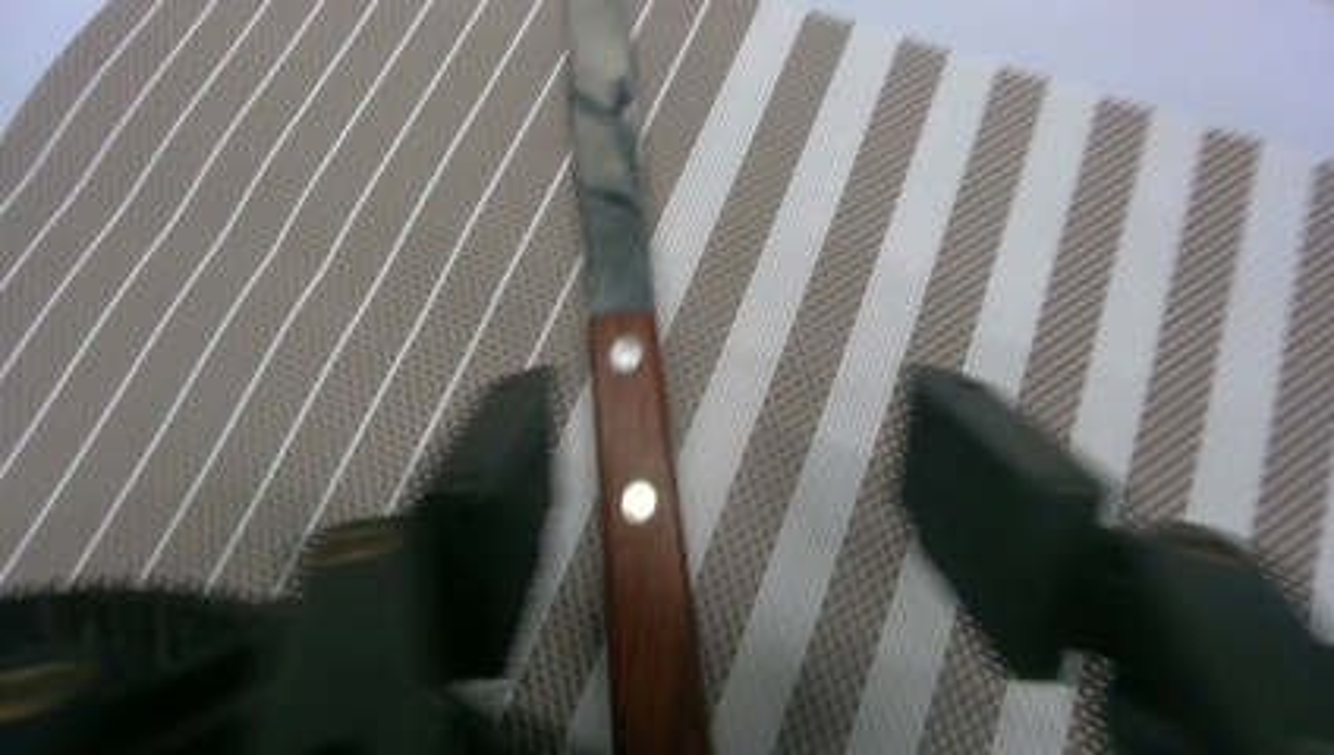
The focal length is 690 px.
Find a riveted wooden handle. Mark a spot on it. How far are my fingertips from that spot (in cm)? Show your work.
Where the fingertips would meet: at (719, 416), depth ~ 11.2 cm
Riveted wooden handle: at (659, 721), depth ~ 10.9 cm
Ahead = object depth - fingertip depth = 10.9 - 11.2 = -0.3 cm
Right of the fingertips ~ -1.0 cm
Down from the fingertips ~ 4.9 cm
Distance = sqrt(ahead**2 + right**2 + down**2) = sqrt((-0.3)**2 + (-1.0)**2 + 4.9**2) = 5.0 cm
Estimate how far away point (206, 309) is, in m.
0.144
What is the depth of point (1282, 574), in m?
0.122
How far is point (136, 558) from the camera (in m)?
0.130
